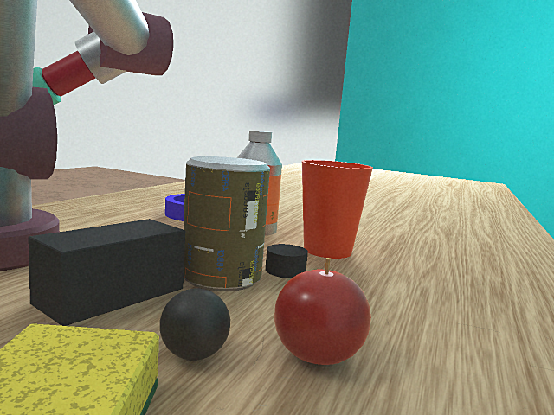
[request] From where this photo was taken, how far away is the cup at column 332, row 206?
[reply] 479 mm
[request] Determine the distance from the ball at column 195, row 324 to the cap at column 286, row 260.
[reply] 180 mm
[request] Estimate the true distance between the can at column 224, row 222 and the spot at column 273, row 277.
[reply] 90 mm
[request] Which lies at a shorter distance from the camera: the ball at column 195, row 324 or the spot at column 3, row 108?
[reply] the ball at column 195, row 324
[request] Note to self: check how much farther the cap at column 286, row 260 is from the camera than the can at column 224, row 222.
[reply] 58 mm
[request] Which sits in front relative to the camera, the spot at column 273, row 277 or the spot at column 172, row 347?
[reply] the spot at column 172, row 347
